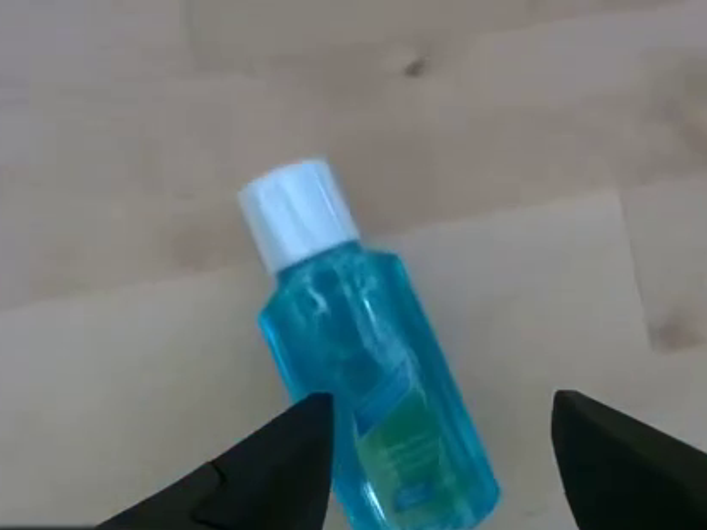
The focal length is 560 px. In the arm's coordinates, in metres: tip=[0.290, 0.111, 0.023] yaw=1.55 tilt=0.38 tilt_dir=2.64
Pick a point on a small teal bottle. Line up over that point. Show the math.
Small teal bottle: at (371, 392)
Where the gripper would land: (419, 395)
Gap right in the picture ≈ -0.011 m
Gap up in the picture ≈ 0.001 m
Picture right, in the arm's axes = (cos(yaw), sin(yaw)) = (cos(1.55), sin(1.55)) = (0.021, 1.000)
Picture up, in the arm's axes = (-sin(yaw), cos(yaw)) = (-1.000, 0.021)
Move = gap right × picture right + gap up × picture up = -0.011 × (0.021, 1.000) + 0.001 × (-1.000, 0.021) = (-0.001, -0.011) m
Target = tip + move = (0.290, 0.111) + (-0.001, -0.011) = (0.289, 0.100) m
Length of the move = √((-0.001)² + (-0.011)²) = 0.011 m
Already lined up (within 0.02 m)? 0.011 < 0.02, so yes
